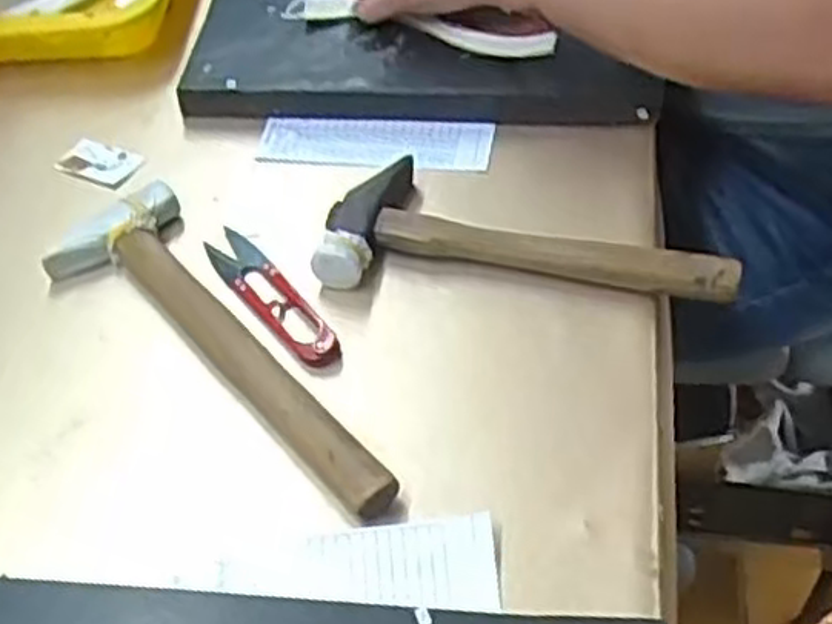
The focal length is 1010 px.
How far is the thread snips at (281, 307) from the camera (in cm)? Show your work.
Edge pixels: (224, 230), (341, 359)
Actual size ~ 9.5 cm
Size in the image = sqrt((341 - 224)**2 + (359 - 230)**2) = 174 px
Depth = focal length * actual size / size in the image = 1010 * 9.5 / 174 = 55.1 cm
